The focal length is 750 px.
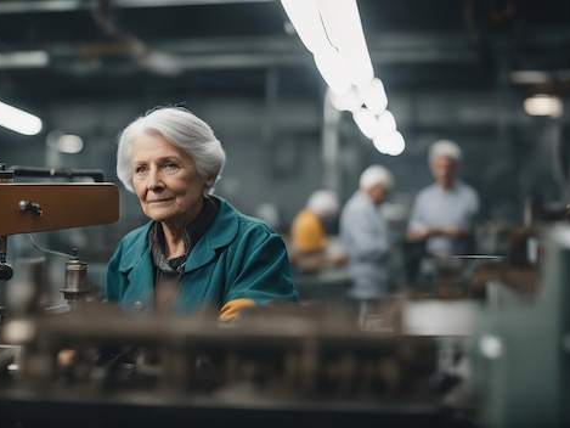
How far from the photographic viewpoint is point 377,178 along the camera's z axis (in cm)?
567

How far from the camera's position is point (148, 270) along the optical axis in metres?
2.30

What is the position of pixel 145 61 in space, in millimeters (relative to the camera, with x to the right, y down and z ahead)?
(-1488, -1624, 7971)

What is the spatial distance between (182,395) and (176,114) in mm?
1145

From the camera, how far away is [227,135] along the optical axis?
10.1 metres

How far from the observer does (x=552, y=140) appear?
817 centimetres

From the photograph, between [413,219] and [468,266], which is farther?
[413,219]

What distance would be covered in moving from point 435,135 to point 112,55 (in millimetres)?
4034

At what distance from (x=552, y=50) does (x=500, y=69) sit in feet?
4.05

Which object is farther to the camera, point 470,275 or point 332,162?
point 332,162

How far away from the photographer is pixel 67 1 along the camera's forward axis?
6801 millimetres

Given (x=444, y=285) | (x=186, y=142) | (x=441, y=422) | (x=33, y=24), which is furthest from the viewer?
(x=33, y=24)

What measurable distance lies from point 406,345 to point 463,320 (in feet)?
1.03

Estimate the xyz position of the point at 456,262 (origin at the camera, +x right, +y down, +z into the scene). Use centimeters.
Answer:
(42, 12, 186)

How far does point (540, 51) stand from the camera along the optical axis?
7.56 m

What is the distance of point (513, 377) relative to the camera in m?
1.16

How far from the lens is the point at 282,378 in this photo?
4.36 ft

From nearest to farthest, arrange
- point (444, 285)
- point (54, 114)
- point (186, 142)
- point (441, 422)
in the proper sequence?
point (441, 422), point (444, 285), point (186, 142), point (54, 114)

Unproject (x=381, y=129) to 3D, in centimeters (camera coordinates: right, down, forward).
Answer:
(83, -73, 652)

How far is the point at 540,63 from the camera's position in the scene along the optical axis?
28.2 ft

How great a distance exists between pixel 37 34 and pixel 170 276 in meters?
7.56

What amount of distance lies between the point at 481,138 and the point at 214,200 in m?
7.30

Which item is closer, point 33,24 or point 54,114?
point 33,24
